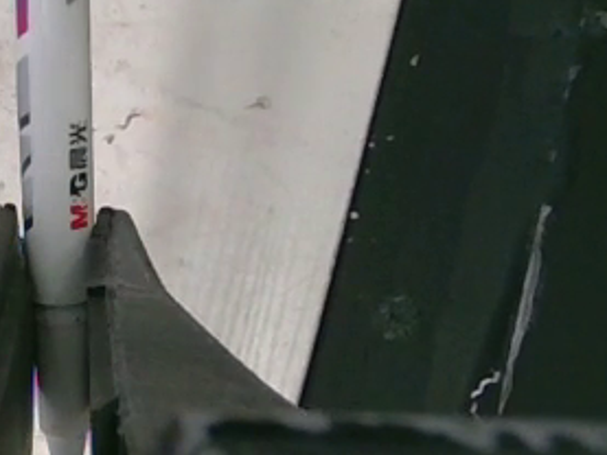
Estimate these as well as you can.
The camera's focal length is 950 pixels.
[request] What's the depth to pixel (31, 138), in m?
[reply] 0.121
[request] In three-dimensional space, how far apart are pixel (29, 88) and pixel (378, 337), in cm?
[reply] 22.1
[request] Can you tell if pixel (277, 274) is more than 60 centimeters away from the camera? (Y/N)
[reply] N
